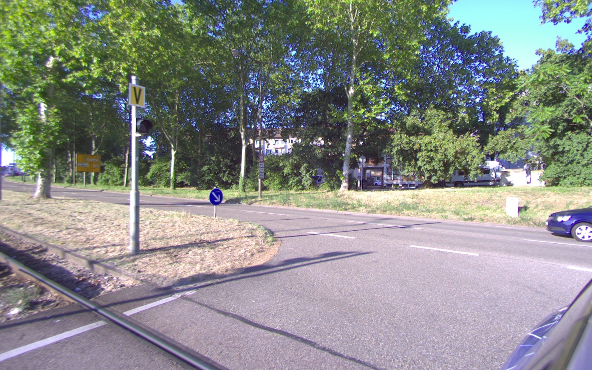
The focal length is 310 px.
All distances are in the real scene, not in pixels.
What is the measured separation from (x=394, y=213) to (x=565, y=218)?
22.1 ft

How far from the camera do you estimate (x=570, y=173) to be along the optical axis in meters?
24.0

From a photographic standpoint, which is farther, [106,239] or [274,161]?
[274,161]

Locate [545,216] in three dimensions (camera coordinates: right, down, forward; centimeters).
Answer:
(1075, 143, 1297)

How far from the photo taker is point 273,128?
45848 mm

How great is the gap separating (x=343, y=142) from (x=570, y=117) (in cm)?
1717

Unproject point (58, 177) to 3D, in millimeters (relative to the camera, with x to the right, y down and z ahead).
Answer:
(-47269, -856, 61914)

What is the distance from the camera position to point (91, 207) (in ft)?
42.9

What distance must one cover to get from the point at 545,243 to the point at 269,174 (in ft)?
88.8

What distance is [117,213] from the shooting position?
11.3 meters

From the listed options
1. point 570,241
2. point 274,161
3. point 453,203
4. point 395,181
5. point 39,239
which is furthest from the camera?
point 395,181

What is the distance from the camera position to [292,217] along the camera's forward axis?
12.9 metres

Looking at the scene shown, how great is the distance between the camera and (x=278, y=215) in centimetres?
1362

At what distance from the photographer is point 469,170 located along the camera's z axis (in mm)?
25075

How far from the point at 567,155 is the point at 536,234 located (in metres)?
15.1

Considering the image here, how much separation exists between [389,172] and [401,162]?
2751cm

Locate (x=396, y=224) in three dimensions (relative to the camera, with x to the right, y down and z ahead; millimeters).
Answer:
(3996, 1574, 11773)

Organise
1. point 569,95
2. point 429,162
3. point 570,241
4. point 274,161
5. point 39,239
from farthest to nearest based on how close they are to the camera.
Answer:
point 274,161 → point 429,162 → point 569,95 → point 570,241 → point 39,239

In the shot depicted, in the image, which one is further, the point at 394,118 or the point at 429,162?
the point at 429,162

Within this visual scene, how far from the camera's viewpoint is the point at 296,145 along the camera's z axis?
95.6 feet

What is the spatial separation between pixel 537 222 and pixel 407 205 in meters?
5.42

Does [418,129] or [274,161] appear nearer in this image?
[418,129]

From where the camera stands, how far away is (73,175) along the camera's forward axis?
57979 mm
